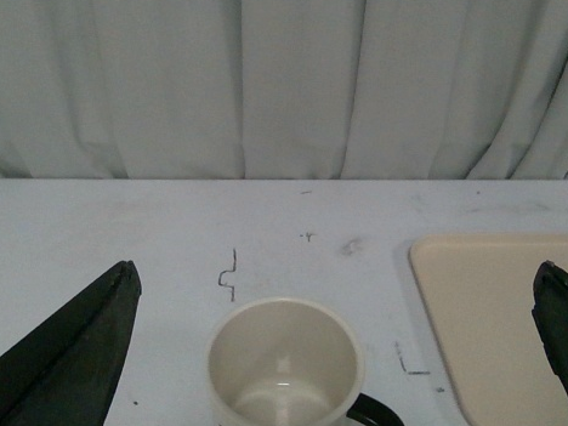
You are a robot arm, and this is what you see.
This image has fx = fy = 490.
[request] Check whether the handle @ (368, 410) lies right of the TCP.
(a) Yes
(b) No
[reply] a
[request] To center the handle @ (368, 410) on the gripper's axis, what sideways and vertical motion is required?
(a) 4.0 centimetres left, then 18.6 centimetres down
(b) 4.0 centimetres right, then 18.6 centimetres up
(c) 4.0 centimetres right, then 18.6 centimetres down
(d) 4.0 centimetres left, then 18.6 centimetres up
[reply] c
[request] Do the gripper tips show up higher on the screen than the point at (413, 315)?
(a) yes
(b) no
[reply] a
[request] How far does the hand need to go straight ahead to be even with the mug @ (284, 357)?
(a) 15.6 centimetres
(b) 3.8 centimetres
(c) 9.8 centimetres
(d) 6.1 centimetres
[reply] a
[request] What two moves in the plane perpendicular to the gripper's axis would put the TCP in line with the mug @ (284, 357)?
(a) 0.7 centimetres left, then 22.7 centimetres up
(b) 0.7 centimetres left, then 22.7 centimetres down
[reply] b
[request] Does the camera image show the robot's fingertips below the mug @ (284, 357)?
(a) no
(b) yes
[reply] a
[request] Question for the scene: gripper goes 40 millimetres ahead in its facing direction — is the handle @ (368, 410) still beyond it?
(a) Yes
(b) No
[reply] a
